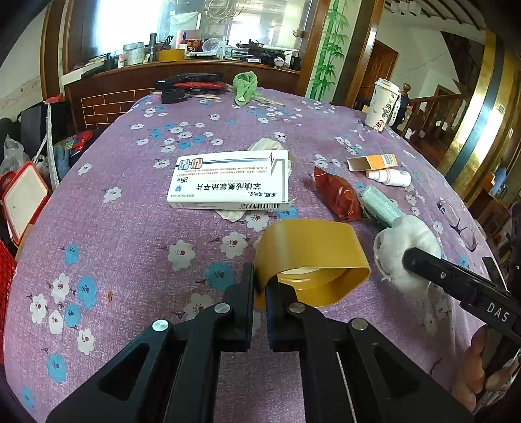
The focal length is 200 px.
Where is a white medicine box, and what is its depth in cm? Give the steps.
Position in the image: (230, 185)
Edges: (229, 151), (229, 210)
Span in pixels = 210 - 151 = 59 px
Actual span ~ 5.5 cm
Distance = focal length * actual span / span in pixels = 200 * 5.5 / 59 = 18.6 cm
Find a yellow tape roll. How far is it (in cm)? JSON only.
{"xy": [313, 250], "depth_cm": 9.3}
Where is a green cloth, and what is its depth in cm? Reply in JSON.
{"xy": [246, 86], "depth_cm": 44.2}
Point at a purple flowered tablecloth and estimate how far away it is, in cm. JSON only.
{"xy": [130, 227], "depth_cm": 15.5}
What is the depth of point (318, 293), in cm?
13.4
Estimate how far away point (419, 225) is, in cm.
13.1
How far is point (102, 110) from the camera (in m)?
0.647
